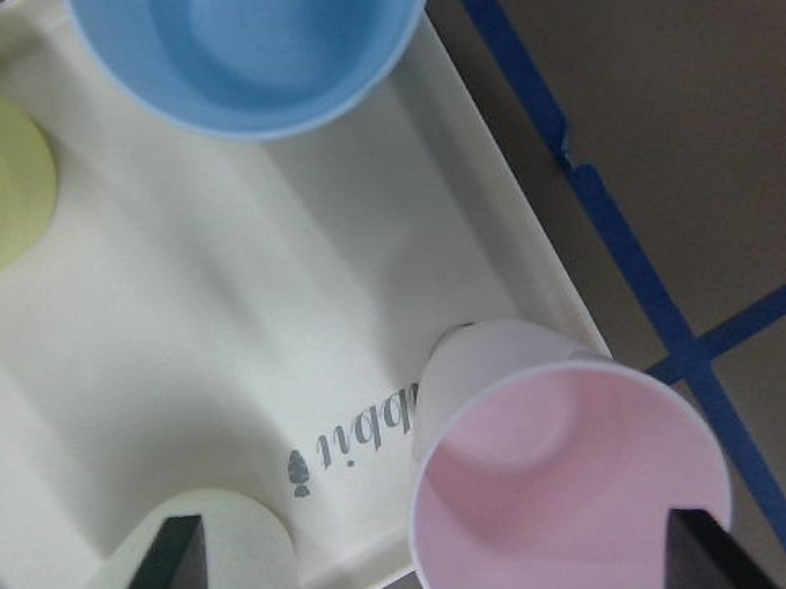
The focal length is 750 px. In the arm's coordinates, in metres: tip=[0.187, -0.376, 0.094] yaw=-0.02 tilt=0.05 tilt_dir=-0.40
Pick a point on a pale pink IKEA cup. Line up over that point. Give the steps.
Pale pink IKEA cup: at (557, 454)
Where the gripper would land: (423, 495)
Offset right in the picture ~ 0.054 m
Offset up in the picture ~ -0.024 m, ignoring height (the point only appears above the landing spot because of the viewpoint)
Picture right, in the arm's axes = (cos(yaw), sin(yaw)) = (cos(-0.02), sin(-0.02)) = (1.000, -0.020)
Picture up, in the arm's axes = (-sin(yaw), cos(yaw)) = (0.020, 1.000)
Move = offset right * picture right + offset up * picture up = 0.054 * (1.000, -0.020) + (-0.024) * (0.020, 1.000) = (0.054, -0.025) m
Target = tip + move = (0.187, -0.376) + (0.054, -0.025) = (0.241, -0.401) m
Distance to move = sqrt(0.054**2 + (-0.025)**2) = 0.060 m
Lined up before the move (within 0.02 m)? 0.060 >= 0.02, so no
